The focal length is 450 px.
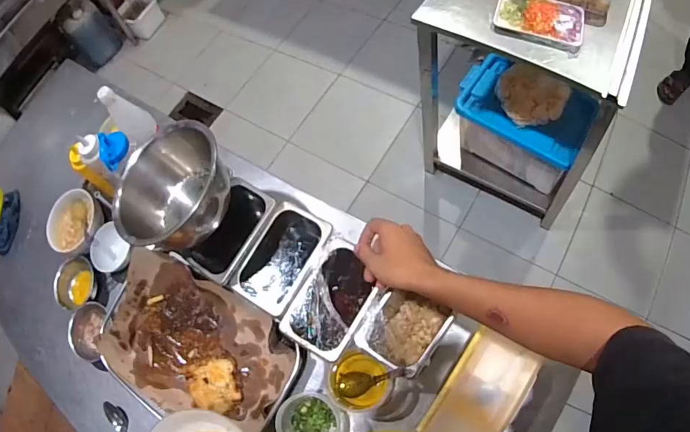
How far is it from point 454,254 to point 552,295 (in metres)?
1.096

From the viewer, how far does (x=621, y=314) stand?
14.90 inches

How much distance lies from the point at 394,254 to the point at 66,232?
2.363 ft

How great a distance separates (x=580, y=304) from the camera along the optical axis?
39.6 cm

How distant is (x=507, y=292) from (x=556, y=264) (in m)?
1.121

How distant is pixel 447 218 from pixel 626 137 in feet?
2.594

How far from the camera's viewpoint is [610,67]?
0.807 meters

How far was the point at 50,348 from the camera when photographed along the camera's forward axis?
0.789 meters

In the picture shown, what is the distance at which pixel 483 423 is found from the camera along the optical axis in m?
0.561

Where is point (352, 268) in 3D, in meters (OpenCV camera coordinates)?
(0.012, 0.088, 0.749)

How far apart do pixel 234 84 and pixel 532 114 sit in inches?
51.64

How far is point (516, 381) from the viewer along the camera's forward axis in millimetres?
573

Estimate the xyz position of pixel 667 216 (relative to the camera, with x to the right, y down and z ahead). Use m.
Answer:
(1.169, 0.031, 1.335)

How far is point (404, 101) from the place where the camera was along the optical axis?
5.698 ft

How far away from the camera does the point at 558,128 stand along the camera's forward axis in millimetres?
1214

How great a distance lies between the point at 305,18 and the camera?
1.993m

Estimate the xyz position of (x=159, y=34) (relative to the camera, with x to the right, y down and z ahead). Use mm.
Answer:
(-1009, -939, 2111)
